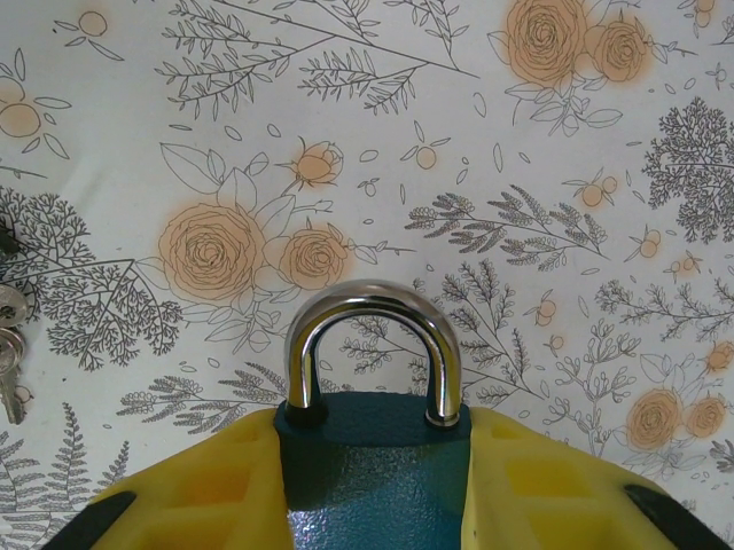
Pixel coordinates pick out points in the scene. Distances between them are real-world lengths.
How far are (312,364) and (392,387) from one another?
0.137 m

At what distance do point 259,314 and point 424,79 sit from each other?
12.1 cm

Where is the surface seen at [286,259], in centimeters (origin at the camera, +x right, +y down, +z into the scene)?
(-3.5, -0.7, 18.7)

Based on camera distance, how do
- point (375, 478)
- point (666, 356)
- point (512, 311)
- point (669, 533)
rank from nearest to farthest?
point (669, 533), point (375, 478), point (512, 311), point (666, 356)

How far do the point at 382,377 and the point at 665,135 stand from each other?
0.614 ft

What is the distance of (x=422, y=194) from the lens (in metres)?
0.197

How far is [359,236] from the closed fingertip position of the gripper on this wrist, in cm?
11.2

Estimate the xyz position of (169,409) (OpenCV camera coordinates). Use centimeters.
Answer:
(-8.5, 5.6, 18.7)

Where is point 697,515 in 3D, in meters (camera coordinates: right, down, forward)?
(0.211, 0.154, 0.286)

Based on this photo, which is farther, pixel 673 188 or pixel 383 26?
pixel 673 188

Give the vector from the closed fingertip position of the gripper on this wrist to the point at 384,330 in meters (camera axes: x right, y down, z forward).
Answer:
(0.004, -0.009, 0.111)

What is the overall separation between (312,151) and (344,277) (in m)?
0.055

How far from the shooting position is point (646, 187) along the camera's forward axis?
8.93 inches

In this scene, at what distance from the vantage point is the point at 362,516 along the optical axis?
0.080m

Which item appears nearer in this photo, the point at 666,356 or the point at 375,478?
the point at 375,478

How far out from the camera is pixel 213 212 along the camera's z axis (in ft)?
0.579

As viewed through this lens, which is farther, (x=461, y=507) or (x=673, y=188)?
(x=673, y=188)

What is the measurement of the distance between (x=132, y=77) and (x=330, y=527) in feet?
0.534

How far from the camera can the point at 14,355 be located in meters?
0.165

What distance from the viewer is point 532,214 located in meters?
0.213

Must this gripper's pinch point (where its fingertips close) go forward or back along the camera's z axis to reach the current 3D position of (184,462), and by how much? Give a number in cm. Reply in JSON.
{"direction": "back", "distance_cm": 2.1}

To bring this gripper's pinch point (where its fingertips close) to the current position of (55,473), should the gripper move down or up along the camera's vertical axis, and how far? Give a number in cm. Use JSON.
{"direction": "down", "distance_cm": 4.6}

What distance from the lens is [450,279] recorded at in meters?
0.208

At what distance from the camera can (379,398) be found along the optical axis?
0.300 feet

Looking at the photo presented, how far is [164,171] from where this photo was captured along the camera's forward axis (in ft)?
0.555

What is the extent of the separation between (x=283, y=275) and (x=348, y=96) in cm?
7.8

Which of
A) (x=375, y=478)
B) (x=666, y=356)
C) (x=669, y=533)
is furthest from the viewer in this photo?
(x=666, y=356)
